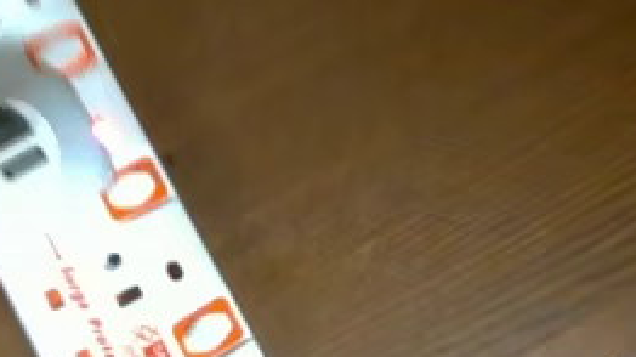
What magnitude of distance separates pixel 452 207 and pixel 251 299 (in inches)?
3.31

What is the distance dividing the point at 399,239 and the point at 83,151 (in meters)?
0.127

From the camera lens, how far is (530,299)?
0.312m

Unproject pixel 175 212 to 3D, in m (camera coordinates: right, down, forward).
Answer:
(-0.049, 0.012, 0.271)

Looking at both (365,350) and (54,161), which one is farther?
(365,350)

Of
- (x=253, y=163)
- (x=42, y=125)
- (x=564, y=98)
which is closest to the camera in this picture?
(x=42, y=125)

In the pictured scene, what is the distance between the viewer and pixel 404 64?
311mm

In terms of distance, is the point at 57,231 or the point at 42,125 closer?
the point at 42,125

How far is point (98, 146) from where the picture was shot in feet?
0.786

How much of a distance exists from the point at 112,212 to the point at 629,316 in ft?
0.650

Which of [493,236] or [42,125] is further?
[493,236]

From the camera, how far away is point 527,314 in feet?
1.023

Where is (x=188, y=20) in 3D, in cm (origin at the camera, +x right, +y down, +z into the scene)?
(-5.1, -6.1, 29.9)

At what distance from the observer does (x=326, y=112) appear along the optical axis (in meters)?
0.305

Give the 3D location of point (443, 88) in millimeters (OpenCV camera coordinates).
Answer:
(48, -35, 313)

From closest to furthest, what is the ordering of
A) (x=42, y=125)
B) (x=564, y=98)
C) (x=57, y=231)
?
(x=42, y=125)
(x=57, y=231)
(x=564, y=98)

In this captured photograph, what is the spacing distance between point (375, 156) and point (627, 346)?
4.65 inches

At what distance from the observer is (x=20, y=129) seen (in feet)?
0.746

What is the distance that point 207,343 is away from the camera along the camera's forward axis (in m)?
0.266

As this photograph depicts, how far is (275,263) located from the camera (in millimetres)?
297

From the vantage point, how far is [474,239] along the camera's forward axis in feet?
1.019

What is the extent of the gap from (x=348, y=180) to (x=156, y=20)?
0.315 ft
